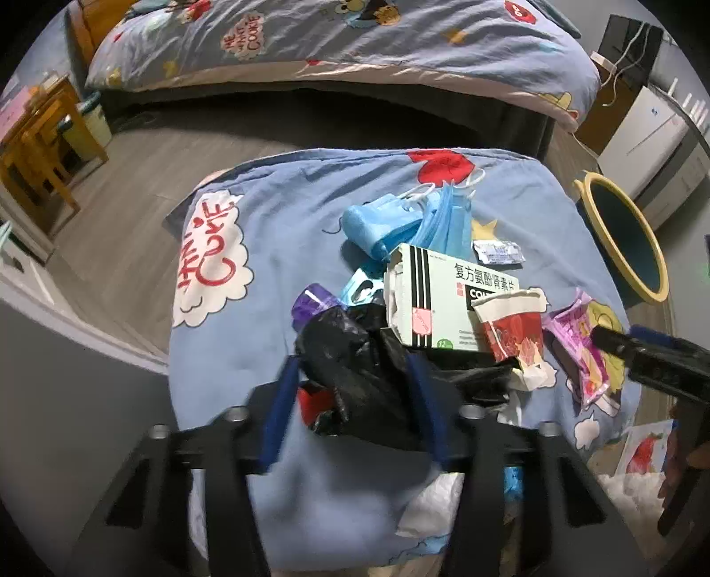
[request] Which one is less deep in the scene, the spot at pixel (445, 348) or the spot at pixel (435, 103)? Reply in plain English.
[reply] The spot at pixel (445, 348), I think.
[request] How far does the spot at pixel (416, 95) lie from the point of view of this shot? Reply in plain English.
[reply] Around 48.6 centimeters.
[request] I need to know which is nearer the camera, the spot at pixel (530, 112) or the spot at pixel (590, 316). Reply in plain English.
[reply] Pretty sure it's the spot at pixel (590, 316).
[request] I want to know how far the spot at pixel (380, 499) is from the camera. Reply in plain English.
[reply] Roughly 15.6 centimeters from the viewpoint.
[request] I want to know how far the spot at pixel (380, 230) is from the camera. Reply in plain English.
[reply] Close to 20.7 centimeters.
[request] Quick check: how far is the spot at pixel (530, 112) from the spot at pixel (590, 316)? Reply in plain English.
[reply] Straight line: 45.3 centimeters.
